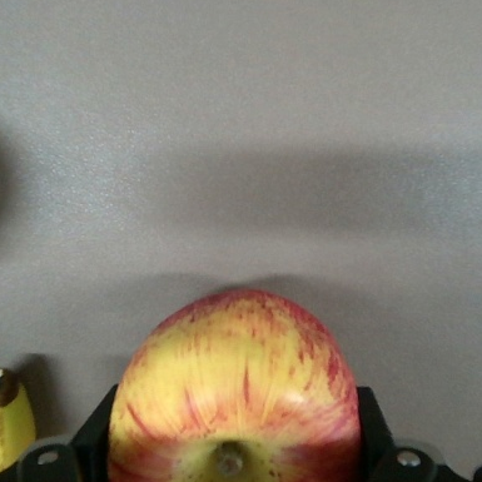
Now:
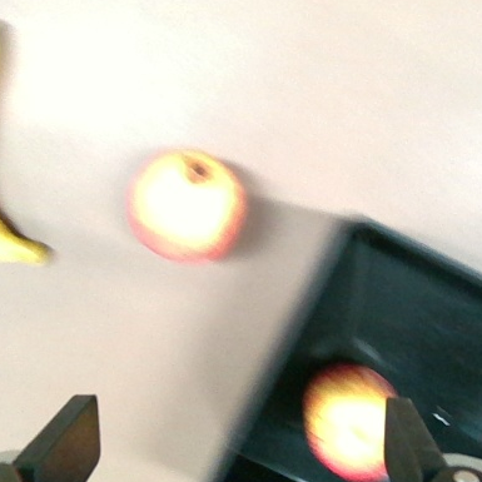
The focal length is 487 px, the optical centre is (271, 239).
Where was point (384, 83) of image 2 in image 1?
out of view
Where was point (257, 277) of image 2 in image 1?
out of view
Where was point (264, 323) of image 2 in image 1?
out of view
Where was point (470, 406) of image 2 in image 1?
out of view
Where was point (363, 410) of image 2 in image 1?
out of view
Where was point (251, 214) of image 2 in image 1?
out of view
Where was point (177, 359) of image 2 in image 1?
out of view
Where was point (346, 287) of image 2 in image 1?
out of view
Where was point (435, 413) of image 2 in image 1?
out of view
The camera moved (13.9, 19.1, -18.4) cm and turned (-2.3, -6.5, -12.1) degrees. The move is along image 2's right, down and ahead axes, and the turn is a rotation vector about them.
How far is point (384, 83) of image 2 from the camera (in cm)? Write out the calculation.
Match in image 1: out of view, so can't triangulate
Depth by eye ≈ 36.0 cm
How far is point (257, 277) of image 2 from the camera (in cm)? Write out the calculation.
Match in image 1: out of view, so can't triangulate
Depth by eye ≈ 39.0 cm
